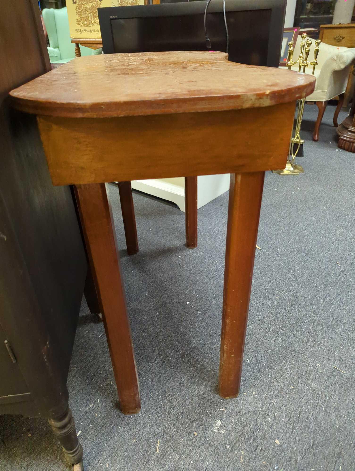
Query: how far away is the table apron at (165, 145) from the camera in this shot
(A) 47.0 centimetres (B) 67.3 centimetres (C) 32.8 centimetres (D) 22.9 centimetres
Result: B
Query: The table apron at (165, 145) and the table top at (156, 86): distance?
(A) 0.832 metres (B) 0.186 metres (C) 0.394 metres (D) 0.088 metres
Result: D
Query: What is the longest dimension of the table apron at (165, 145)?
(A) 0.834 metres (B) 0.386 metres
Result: B
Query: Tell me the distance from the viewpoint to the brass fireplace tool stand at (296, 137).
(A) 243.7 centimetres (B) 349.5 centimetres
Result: A
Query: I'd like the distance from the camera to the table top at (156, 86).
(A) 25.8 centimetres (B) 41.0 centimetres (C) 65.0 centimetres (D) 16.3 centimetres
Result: C
